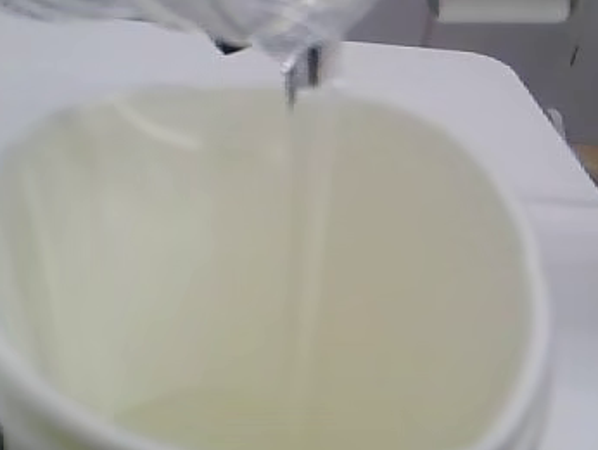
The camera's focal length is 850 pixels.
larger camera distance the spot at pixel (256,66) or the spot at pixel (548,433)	spot at pixel (256,66)
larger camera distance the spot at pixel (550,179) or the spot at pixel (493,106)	spot at pixel (493,106)
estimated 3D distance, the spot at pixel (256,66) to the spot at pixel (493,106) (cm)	13.4
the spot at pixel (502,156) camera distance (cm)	43.7
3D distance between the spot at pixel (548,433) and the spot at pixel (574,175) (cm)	18.6
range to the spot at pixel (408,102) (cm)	47.4
